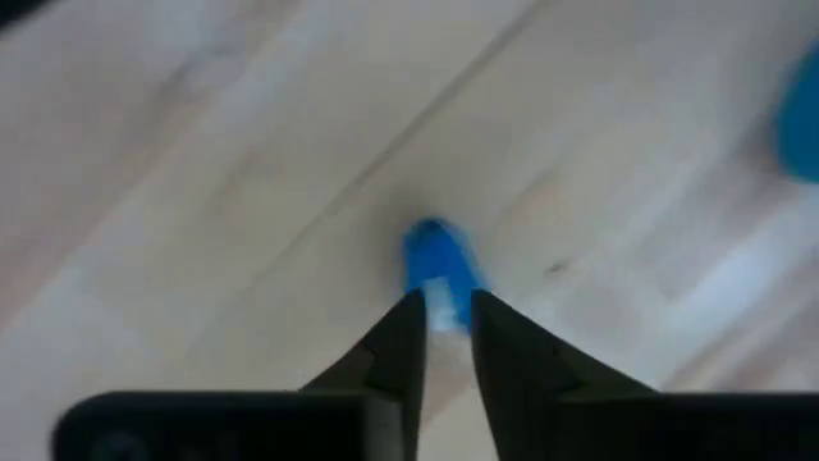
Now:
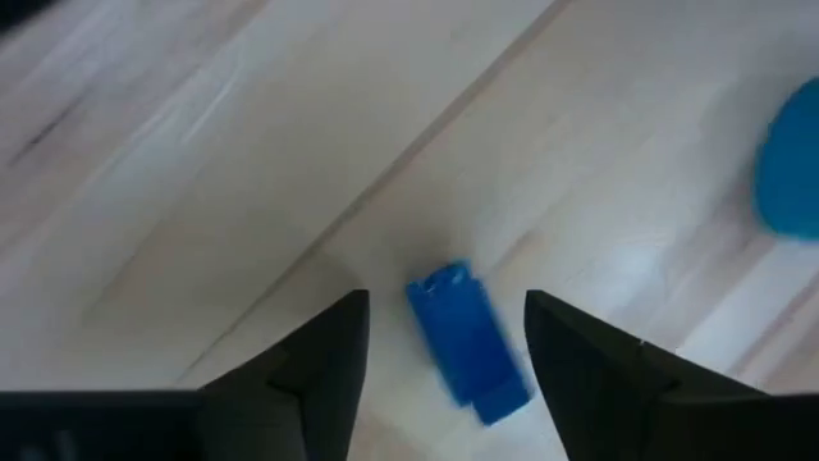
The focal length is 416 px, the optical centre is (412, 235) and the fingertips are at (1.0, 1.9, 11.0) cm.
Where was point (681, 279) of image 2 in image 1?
[697, 220]
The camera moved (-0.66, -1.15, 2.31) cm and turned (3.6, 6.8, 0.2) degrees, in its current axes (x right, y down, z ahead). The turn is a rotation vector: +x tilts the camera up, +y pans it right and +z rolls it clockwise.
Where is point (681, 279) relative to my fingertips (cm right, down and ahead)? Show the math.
In image 1: (697, 220)
Lens distortion: small
Without the rotation = (697, 220) rotated by (-3.6, -6.8, -0.2) degrees = (630, 245)
Disparity in x = 630 - 681 = -51 px
Pixels from centre = 630 - 412 = 218 px
Depth = (focal length * move right - pixels from centre * move ahead) / disparity = (416 * (-0.66) - 218 * 2.31) / (-51) = (-274.56 - 503.58) / (-51) = -778.14 / (-51) = 15.3 cm
Right of the camera = (x - centre x) * depth / focal length = (681 - 412) * 15.3 / 416 = 9.9 cm
Down from the camera = (y - centre y) * depth / focal length = (279 - 235) * 15.3 / 416 = 1.6 cm
From the fingertips = (right, down, depth) - fingertips = (9.9, 1.6, 15.3) - (1.0, 1.9, 11.0) = (8.9, -0.3, 4.3) cm
Between the fingers? no
